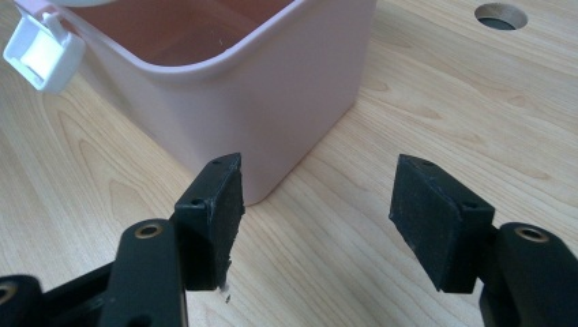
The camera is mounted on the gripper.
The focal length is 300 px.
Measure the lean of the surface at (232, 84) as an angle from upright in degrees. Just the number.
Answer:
1
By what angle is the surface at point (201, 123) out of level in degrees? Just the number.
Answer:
88
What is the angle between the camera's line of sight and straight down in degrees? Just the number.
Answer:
33
